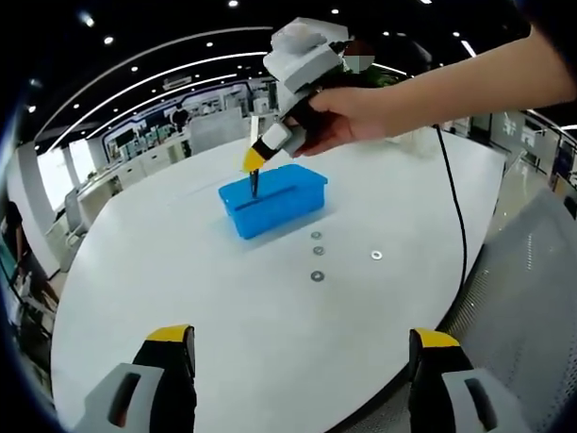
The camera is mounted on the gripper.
From where this photo was taken, how far away is pixel (243, 220)? Answer in a sentence.
Measured from the camera, pixel (243, 220) is 28.5 centimeters away.

Pixel (366, 277) — depth? Answer in a sentence.
From where the picture was taken, pixel (366, 277) is about 21.7 centimeters away.

Estimate the camera's range to pixel (155, 315). Answer in a sentence.
Looking through the camera, pixel (155, 315) is about 20.2 centimeters away.

Under 60 centimeters from the camera, pixel (227, 245)?
yes

Pixel (311, 248): how much farther than pixel (224, 362)? Answer in a sentence.
Pixel (311, 248) sits deeper in the scene than pixel (224, 362), by 12.0 centimeters.

Compare the depth of the tweezers at (255, 183) and pixel (403, 176); which is closer to the camera? Answer in a sentence.
Of the tweezers at (255, 183) and pixel (403, 176), the lower depth value goes to the tweezers at (255, 183).

Between pixel (366, 277) and the tweezers at (255, 183), what's the distance? Answer in a sentence.
The 3D distance between pixel (366, 277) and the tweezers at (255, 183) comes to 19.8 centimeters.

